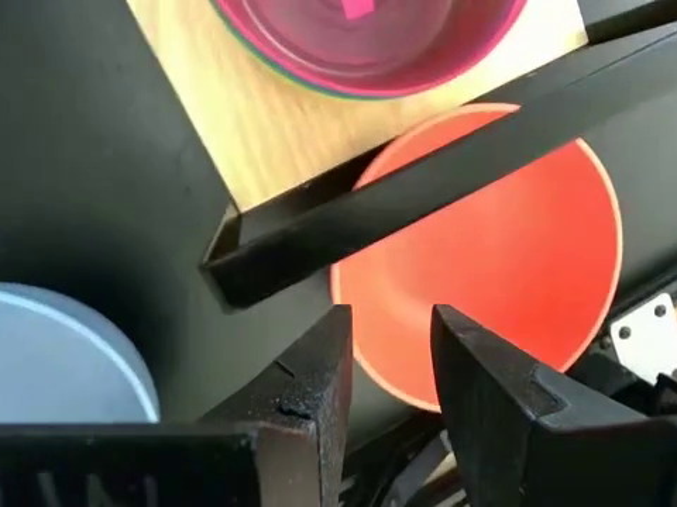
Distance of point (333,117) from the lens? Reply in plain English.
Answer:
The distance between the lens and point (333,117) is 25.5cm.
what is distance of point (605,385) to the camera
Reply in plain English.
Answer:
The depth of point (605,385) is 25.4cm.
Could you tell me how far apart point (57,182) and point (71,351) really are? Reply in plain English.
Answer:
Measured point to point, point (57,182) and point (71,351) are 8.8cm apart.
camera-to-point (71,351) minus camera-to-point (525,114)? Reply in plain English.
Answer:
The distance from the camera to point (71,351) exceeds that to point (525,114) by 8.1cm.
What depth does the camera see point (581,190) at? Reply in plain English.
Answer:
The z-distance from the camera to point (581,190) is 24.1cm.
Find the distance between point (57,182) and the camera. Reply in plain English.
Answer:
Point (57,182) lies at roughly 24.2cm from the camera.
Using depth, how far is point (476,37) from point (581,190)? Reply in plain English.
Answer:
The segment joining point (476,37) and point (581,190) has a length of 9.9cm.
